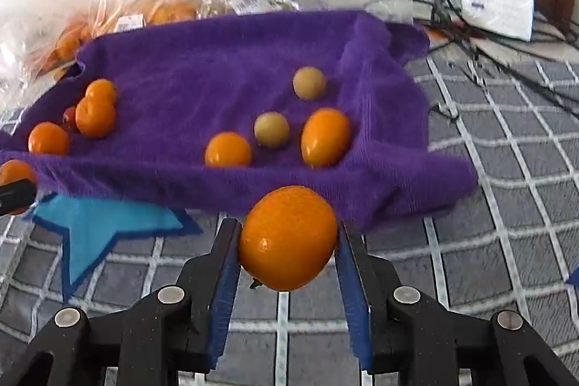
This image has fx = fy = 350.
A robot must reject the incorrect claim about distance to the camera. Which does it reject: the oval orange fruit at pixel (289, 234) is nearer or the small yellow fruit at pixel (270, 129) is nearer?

the small yellow fruit is nearer

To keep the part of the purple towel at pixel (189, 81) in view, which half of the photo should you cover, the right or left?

right

